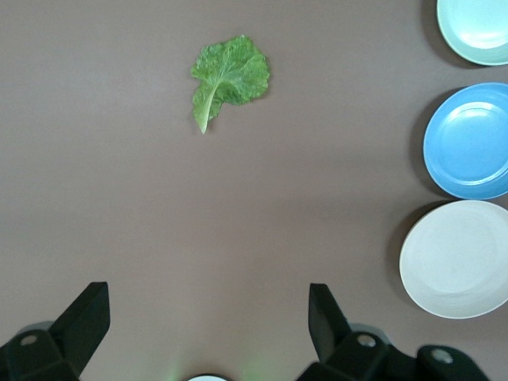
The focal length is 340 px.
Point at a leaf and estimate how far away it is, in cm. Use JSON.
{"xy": [232, 71], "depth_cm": 56.9}
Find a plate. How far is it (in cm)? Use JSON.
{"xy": [454, 251], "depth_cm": 61.9}
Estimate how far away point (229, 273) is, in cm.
64.9
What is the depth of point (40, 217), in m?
0.643
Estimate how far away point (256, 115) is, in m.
0.597
